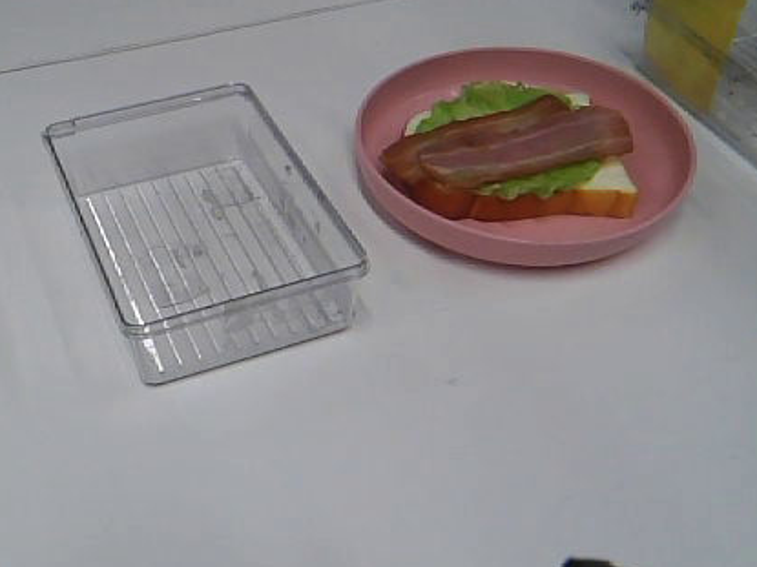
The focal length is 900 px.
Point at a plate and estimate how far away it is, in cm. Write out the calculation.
Location: (661, 164)
Endpoints: (356, 156), (695, 156)
Apparent span = 695 - 356 = 339 px
True span ≈ 20.3 cm
Distance = focal length * true span / apparent span = 900 * 20.3 / 339 = 53.9 cm
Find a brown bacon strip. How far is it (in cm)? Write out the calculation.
Location: (588, 134)
Endpoints: (424, 171), (627, 125)
Apparent span = sqrt((627 - 424)^2 + (171 - 125)^2) = 208 px
True span ≈ 13.3 cm
Distance = focal length * true span / apparent span = 900 * 13.3 / 208 = 57.5 cm
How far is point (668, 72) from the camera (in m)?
0.646
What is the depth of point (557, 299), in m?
0.514
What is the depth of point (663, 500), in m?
0.425
